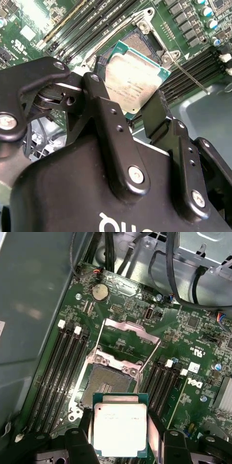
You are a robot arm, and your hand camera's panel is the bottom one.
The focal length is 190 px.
Relative to the camera, is the point at (60,282) nearer than the cpu at (119,430)? no
Length of the straight line joining the open dark socket at (108,384) and the cpu at (119,430), in centimetres? 9.7
Please report the distance between the lens and the point at (15,253). Report lengths in centimetres. 11.2
